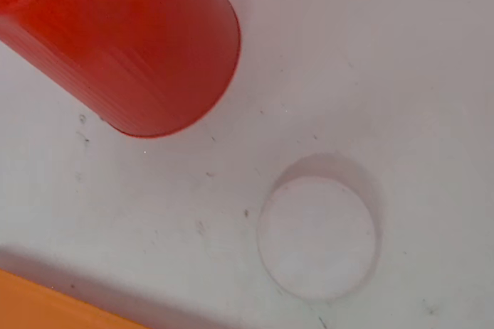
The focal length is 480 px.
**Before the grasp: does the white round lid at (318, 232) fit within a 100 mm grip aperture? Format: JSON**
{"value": true}

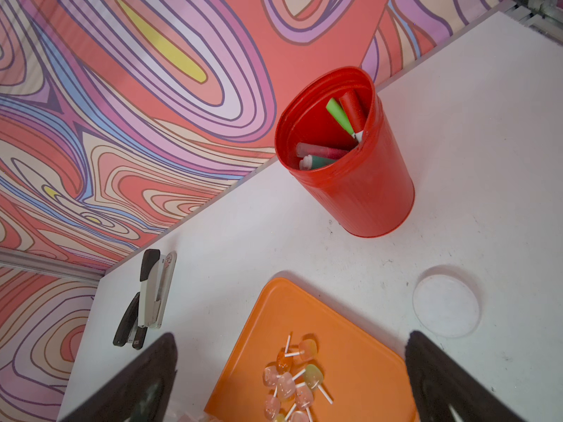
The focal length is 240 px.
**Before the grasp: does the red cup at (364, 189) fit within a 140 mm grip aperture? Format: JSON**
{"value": true}

